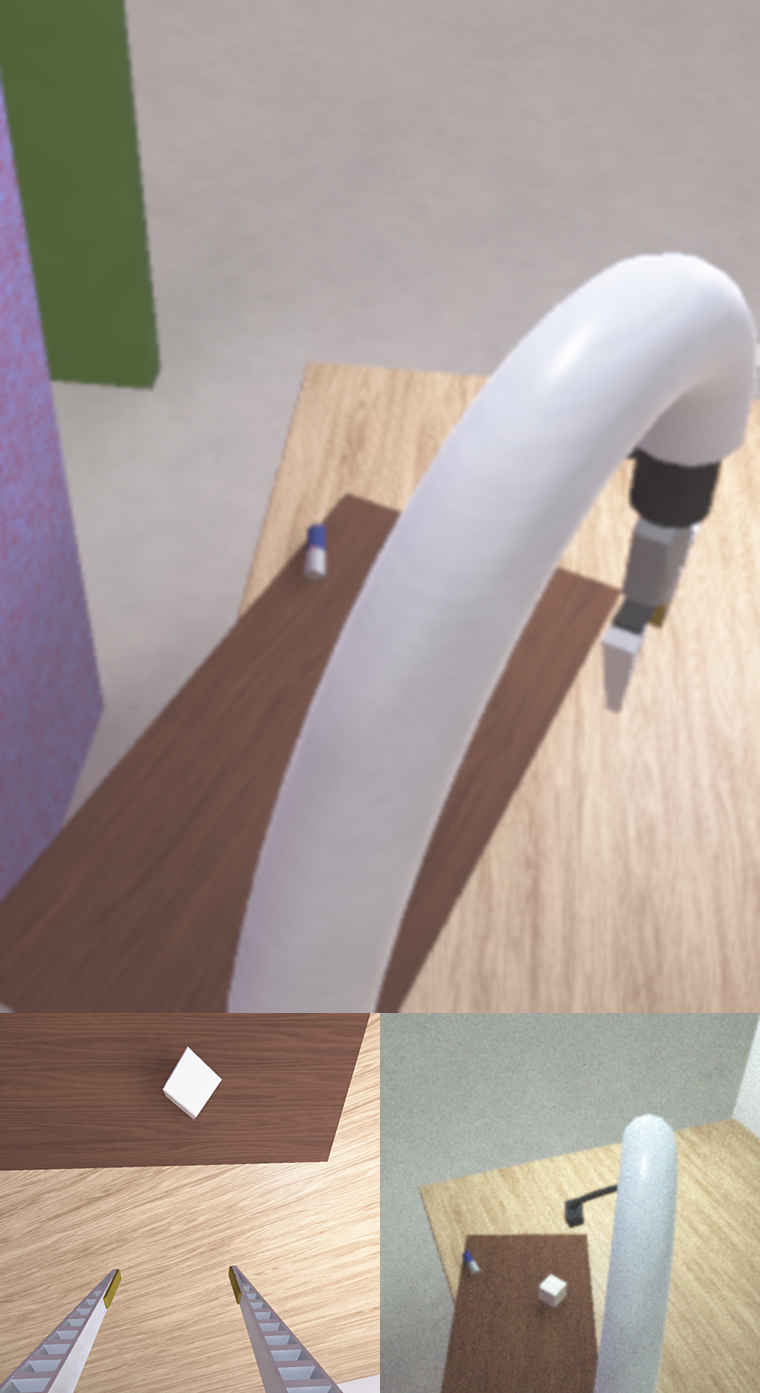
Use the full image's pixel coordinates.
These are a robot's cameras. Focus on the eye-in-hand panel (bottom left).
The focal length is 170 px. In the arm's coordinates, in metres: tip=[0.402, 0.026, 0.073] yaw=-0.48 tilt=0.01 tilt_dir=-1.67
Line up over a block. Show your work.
Block: at (191, 1084)
Going straight down, the gripper lands at: (179, 1206)
Offset right in the picture ≈ 0.018 m
Offset up in the picture ≈ 0.148 m
Picture right, in the arm's axes = (cos(yaw), sin(yaw)) = (cos(-0.48), sin(-0.48)) = (0.887, -0.462)
Picture up, in the arm's axes = (-sin(yaw), cos(yaw)) = (0.462, 0.887)
Move = offset right * picture right + offset up * picture up = 0.018 * (0.887, -0.462) + 0.148 * (0.462, 0.887) = (0.084, 0.123) m
New position = tip + move = (0.402, 0.026) + (0.084, 0.123) = (0.486, 0.149) m
Length of the move = sqrt(0.084^2 + 0.123^2) = 0.149 m
Lined up to begin with (within 0.02 m)? 0.149 >= 0.02, so no
